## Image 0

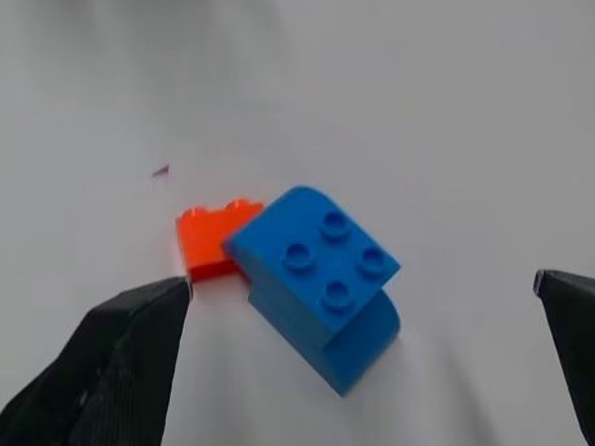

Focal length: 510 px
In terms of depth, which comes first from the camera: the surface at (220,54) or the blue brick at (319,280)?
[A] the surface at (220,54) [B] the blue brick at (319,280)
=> B
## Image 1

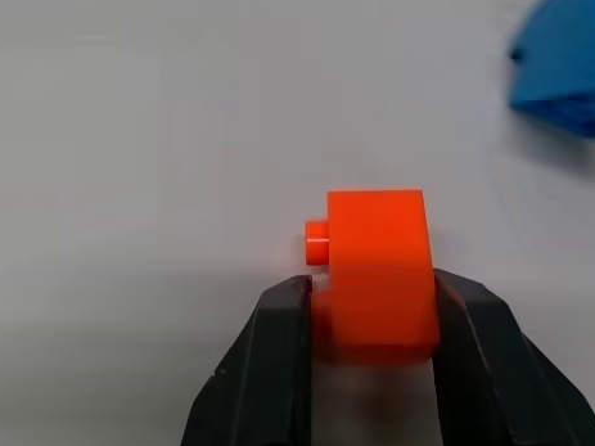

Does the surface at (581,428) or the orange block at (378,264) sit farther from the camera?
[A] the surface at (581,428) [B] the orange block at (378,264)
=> B
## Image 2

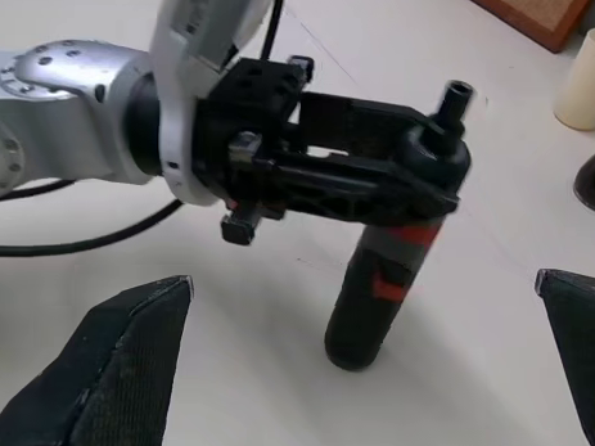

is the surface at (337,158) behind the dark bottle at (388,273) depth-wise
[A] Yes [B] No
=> B
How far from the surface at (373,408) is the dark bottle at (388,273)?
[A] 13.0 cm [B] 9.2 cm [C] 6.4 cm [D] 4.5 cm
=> B
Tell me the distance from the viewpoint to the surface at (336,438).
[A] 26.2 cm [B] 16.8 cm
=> A
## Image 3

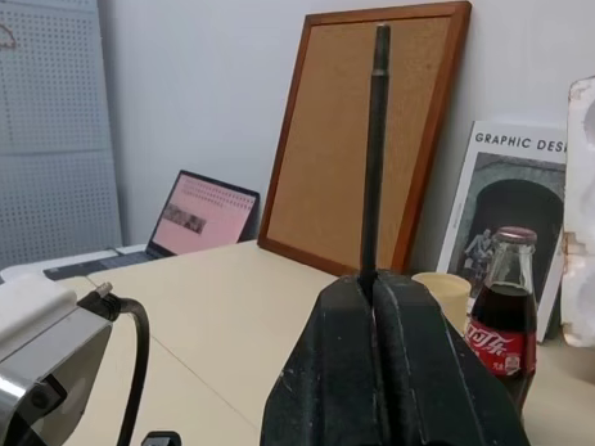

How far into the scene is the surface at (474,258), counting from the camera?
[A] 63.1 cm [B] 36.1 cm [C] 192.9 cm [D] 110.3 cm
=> A
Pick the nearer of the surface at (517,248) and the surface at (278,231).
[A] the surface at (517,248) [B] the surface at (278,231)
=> A
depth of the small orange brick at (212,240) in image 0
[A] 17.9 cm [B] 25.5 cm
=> A
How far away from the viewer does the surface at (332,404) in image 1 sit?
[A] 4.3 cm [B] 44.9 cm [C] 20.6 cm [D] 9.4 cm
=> D
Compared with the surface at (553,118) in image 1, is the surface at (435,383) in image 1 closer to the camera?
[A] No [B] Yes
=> B
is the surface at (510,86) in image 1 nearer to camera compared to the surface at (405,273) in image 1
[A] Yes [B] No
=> B
